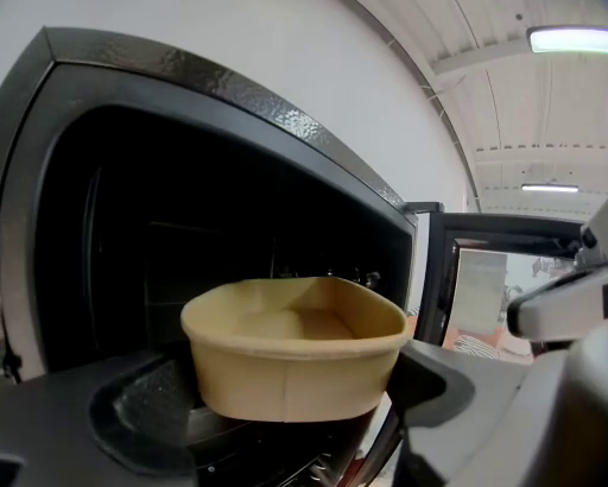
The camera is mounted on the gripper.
What's the as-the-crow-flies distance from the surface at (282, 418) to the surface at (308, 368)?
Answer:
3.8 cm.
Depth of the surface at (259, 114) from the viewer?
Answer:
7.0 cm.
What is the depth value of the surface at (429, 335)?
Answer:
20.2 cm.
How far does the surface at (305, 155) lie from the point of view of this shot?
Answer:
9.1 cm.
Tell me the distance between the camera and the surface at (341, 405).
Answer:
6.9 cm.
Tell me how far it is between the surface at (289, 155) and the surface at (305, 155).
Answer:
1.1 cm.
